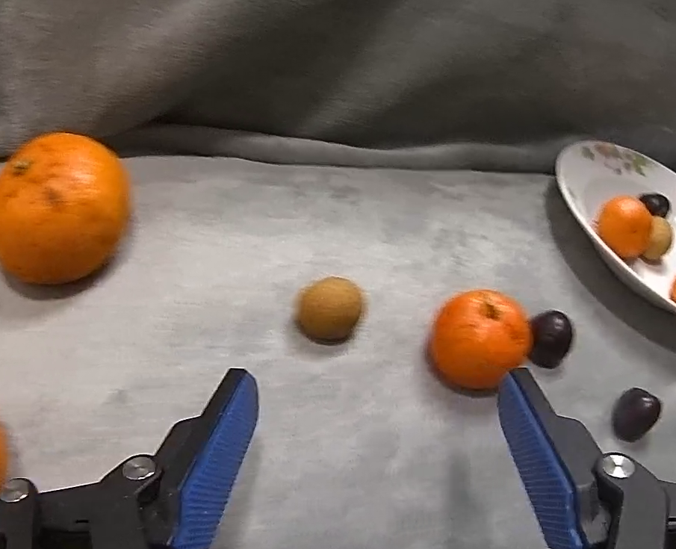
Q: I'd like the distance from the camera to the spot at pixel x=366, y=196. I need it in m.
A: 0.253
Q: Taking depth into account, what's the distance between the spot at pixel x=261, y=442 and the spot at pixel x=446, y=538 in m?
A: 0.073
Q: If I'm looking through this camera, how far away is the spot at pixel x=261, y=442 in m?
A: 0.153
